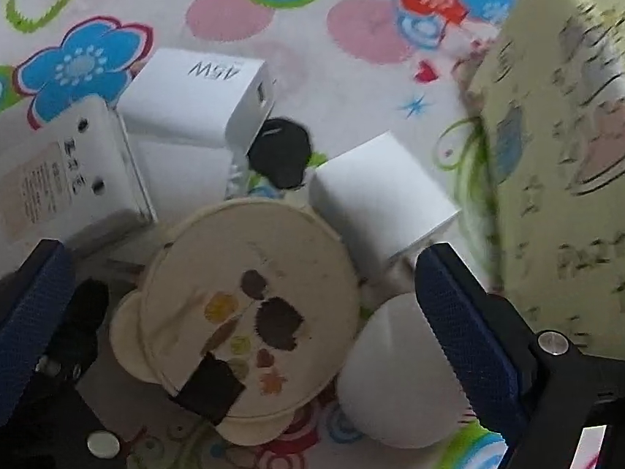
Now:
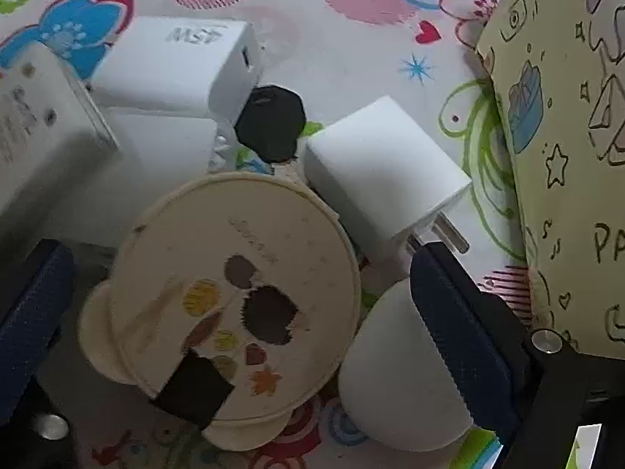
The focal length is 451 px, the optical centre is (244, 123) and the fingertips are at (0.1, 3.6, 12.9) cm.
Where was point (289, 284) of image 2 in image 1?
[296, 297]
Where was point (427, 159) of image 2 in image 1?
[421, 190]
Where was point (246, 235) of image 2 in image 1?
[260, 253]
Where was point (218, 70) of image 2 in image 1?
[235, 105]
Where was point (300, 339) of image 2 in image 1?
[304, 346]
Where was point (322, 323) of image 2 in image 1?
[323, 332]
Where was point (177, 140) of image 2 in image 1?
[196, 168]
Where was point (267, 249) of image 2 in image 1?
[278, 265]
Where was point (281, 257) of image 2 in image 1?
[289, 273]
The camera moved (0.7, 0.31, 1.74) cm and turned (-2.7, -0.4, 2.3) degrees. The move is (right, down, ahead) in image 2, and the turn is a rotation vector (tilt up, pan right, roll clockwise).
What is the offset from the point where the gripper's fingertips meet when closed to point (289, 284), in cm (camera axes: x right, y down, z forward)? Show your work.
Match in image 1: (296, 297)
Lens distortion: too large to triangulate
Estimated depth: about 11.9 cm
Right of the camera: about 1.3 cm
Down from the camera: about 4.5 cm
From the fingertips = (right, down, depth) - fingertips = (1.3, 4.5, 11.9) - (0.1, 3.6, 12.9) = (1.2, 0.9, -1.0) cm
Would the fingertips close on that exact spot? yes
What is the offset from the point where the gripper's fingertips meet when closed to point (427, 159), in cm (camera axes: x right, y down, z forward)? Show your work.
Match in image 1: (421, 190)
Lens distortion: small
Corrected for the turn = (421, 190) rotated by (2.7, 0.4, -2.3) degrees = (426, 161)
Disparity in y = 161 - 159 = 2 px, too small to triangulate
Estimated depth: about 13.9 cm
Right of the camera: about 6.0 cm
Down from the camera: about 1.2 cm
From the fingertips = (right, down, depth) - fingertips = (6.0, 1.2, 13.9) - (0.1, 3.6, 12.9) = (5.9, -2.4, 1.0) cm
Would the fingertips close on that exact spot? no
